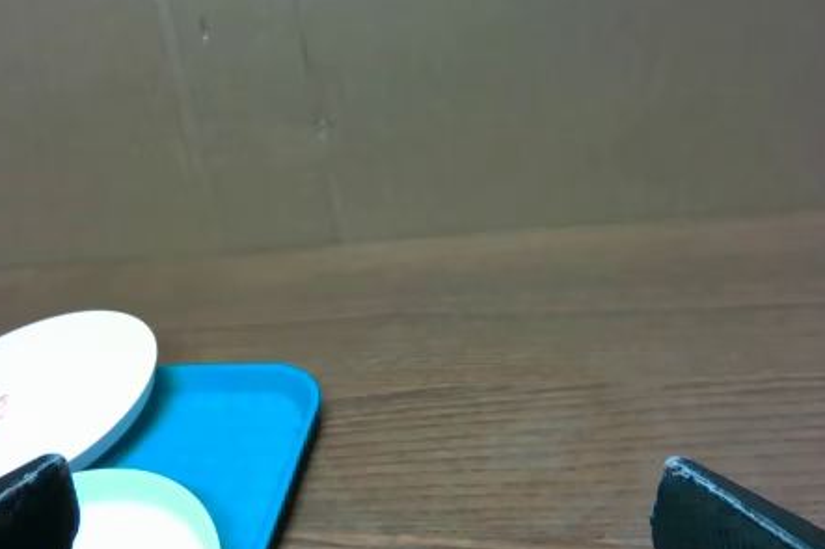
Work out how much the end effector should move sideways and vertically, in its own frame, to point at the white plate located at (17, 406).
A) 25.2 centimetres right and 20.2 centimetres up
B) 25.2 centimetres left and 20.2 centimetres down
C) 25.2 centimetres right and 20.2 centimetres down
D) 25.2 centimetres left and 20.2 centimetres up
B)
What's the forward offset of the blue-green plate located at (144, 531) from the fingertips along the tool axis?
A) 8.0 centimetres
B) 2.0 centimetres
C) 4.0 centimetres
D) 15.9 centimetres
D)
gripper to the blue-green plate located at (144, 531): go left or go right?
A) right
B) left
B)
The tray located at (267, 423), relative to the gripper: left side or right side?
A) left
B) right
A)
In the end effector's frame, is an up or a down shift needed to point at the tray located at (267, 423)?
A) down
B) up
A)
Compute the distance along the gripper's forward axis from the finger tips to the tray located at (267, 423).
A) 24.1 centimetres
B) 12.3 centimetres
A)
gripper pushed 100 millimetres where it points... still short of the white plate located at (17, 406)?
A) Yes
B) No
A)
